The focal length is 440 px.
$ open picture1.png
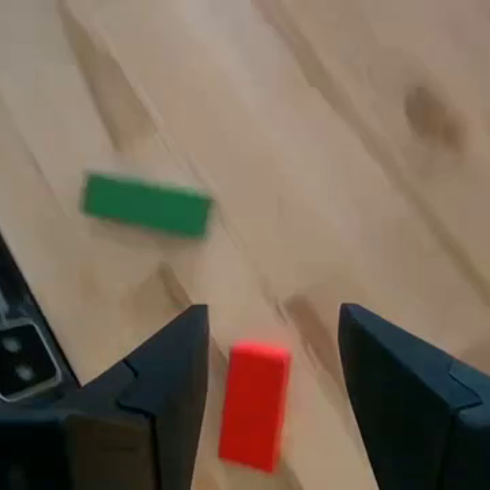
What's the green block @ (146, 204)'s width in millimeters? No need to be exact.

roughly 25 millimeters

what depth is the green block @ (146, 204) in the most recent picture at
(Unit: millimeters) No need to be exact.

roughly 245 millimeters

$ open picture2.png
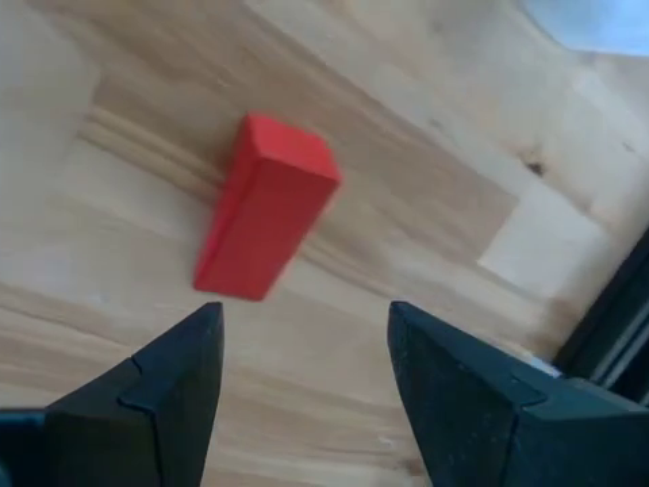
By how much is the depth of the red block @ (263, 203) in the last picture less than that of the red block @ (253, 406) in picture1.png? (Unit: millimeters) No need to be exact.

82 millimeters

